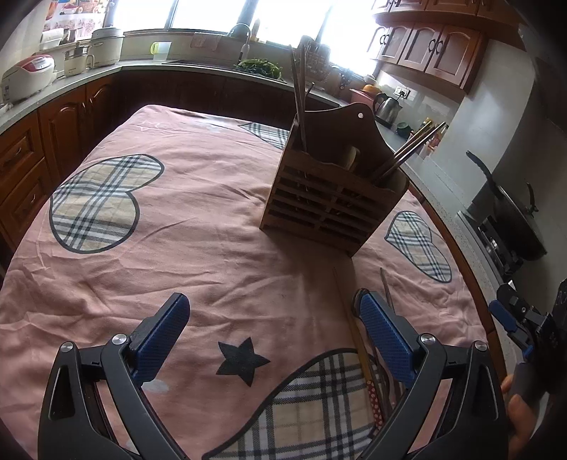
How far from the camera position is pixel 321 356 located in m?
0.186

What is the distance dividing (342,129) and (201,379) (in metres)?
0.300

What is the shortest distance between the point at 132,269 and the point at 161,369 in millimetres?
101

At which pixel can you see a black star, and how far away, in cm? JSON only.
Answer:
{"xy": [242, 359], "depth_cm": 16.4}

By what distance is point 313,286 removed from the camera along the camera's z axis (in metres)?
0.244

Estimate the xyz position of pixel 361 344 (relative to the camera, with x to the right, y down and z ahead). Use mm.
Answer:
(99, 125, 206)

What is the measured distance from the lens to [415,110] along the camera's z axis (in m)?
1.148

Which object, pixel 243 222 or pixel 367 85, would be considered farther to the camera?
pixel 367 85

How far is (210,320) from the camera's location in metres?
0.180

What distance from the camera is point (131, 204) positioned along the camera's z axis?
9.28 inches

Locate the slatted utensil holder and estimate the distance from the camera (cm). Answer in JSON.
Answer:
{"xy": [326, 209], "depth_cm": 25.2}

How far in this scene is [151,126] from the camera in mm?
391

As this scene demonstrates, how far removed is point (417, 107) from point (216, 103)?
139.0cm

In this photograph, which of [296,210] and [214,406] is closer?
[214,406]

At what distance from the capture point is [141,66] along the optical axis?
85.1cm

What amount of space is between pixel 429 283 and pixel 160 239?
42.5 centimetres

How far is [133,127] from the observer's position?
36.7cm

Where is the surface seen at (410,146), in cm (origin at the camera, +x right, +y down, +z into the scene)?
(18.0, -11.2, 23.0)

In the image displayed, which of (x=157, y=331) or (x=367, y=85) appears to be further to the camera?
(x=367, y=85)
